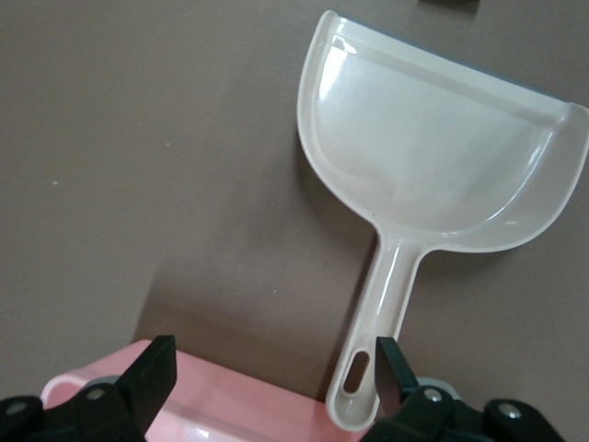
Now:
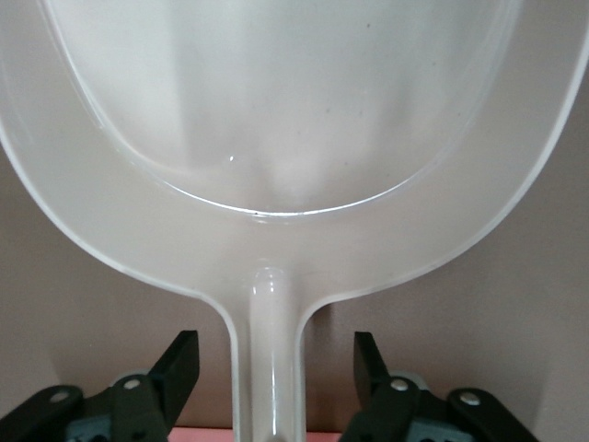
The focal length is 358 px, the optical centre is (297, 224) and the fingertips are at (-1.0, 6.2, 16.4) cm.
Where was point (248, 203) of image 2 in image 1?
[371, 206]
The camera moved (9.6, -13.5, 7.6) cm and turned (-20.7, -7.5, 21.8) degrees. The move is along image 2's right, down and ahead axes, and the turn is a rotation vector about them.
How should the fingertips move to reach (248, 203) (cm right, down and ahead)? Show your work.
Match in image 1: (371, 206)
Lens distortion: small
Without the rotation = (371, 206) rotated by (20.7, 7.5, -21.8) degrees = (391, 26)
Disparity in y = 26 - 203 = -177 px
Pixels from centre = 26 - 224 = -198 px
Depth = (focal length · move down - pixels from centre · move ahead) / disparity = (358 · (-13.5) - (-198) · 7.6) / (-177) = (-4833 - (-1504.8)) / (-177) = -3328.2 / (-177) = 18.8 cm
Right of the camera = (x - centre x) · depth / focal length = (248 - 297) · 18.8 / 358 = -2.6 cm
Down from the camera = (y - centre y) · depth / focal length = (203 - 224) · 18.8 / 358 = -1.1 cm
Offset = (right, down, depth) - fingertips = (-2.6, -1.1, 18.8) - (-1.0, 6.2, 16.4) = (-1.6, -7.3, 2.4) cm
If I closed now, would that point be between the fingertips? no
